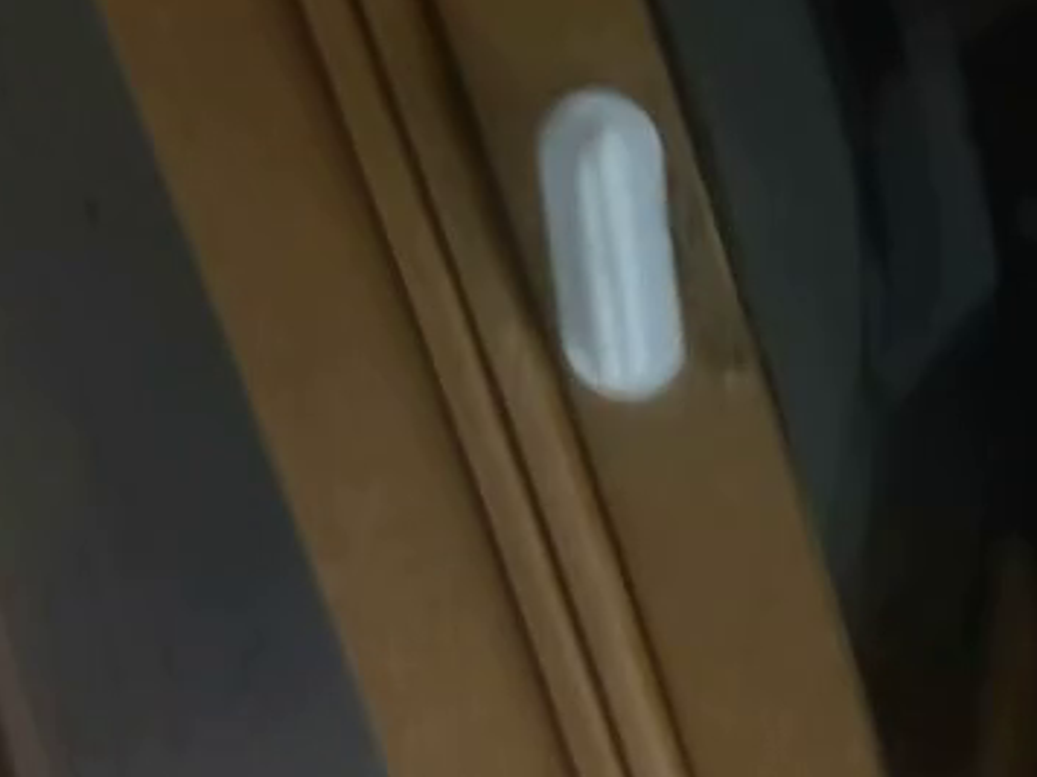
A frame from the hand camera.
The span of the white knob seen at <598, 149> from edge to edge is 0.016 m.
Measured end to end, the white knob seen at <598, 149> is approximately 0.040 m.
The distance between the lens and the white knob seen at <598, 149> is 0.217 m.
